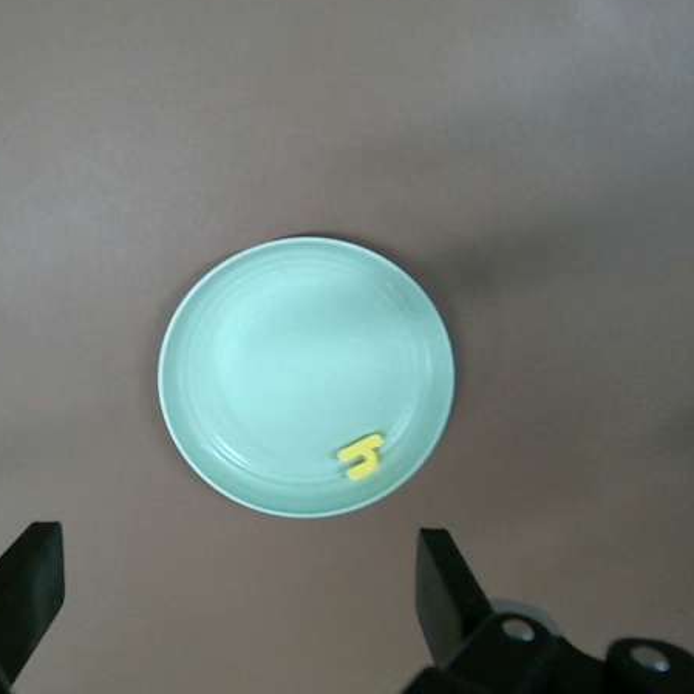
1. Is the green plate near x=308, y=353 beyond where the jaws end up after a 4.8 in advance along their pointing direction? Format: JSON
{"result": true}
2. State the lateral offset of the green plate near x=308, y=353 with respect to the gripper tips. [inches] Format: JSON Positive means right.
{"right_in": 1.2}
